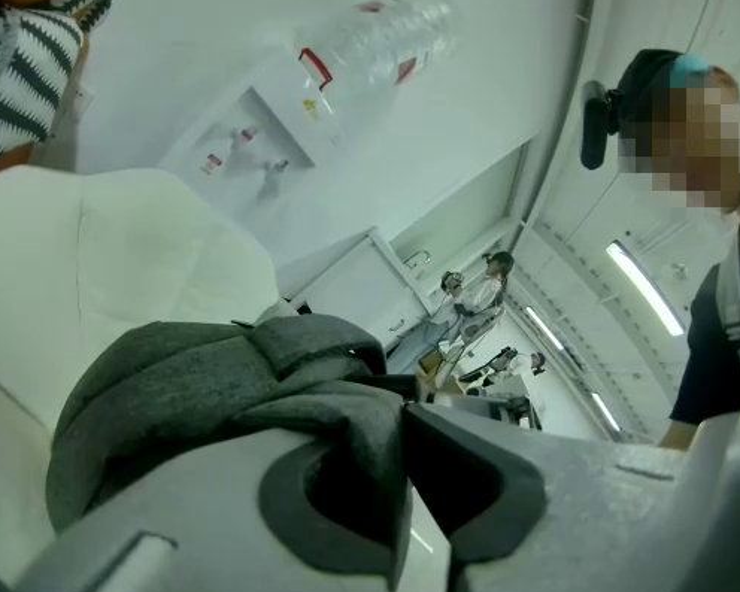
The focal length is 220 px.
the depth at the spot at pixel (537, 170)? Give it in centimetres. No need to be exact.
Approx. 176 centimeters.

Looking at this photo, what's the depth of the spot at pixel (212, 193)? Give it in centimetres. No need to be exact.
Approx. 46 centimeters.

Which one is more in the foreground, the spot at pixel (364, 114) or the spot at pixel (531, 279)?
The spot at pixel (364, 114).

